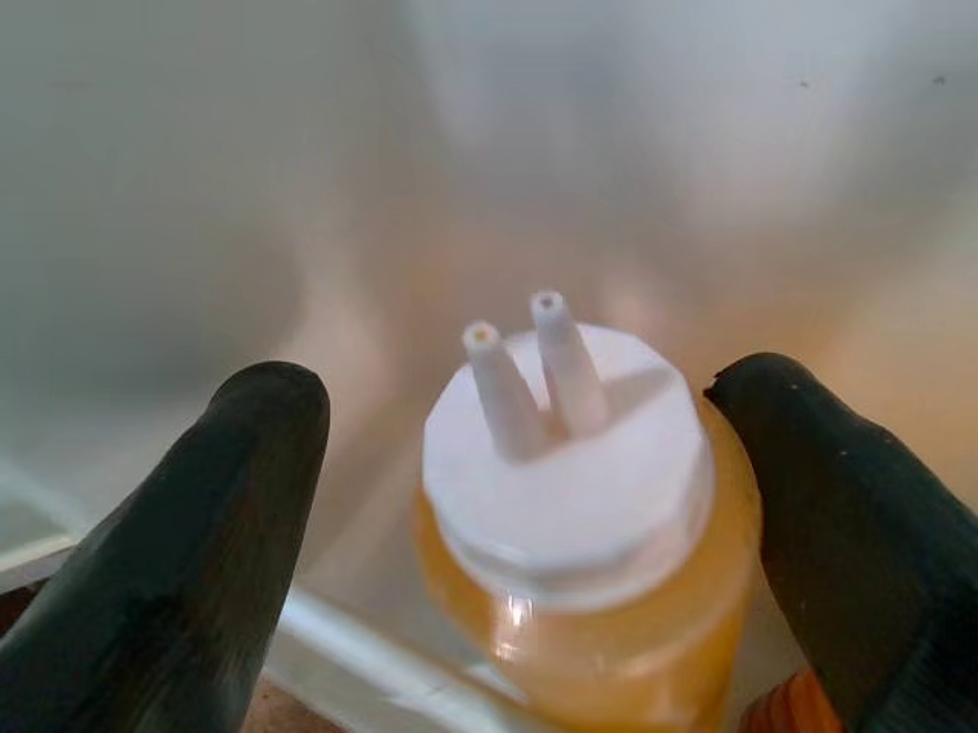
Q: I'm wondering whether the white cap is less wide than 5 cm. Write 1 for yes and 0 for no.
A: 1
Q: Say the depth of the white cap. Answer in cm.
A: 6.8 cm.
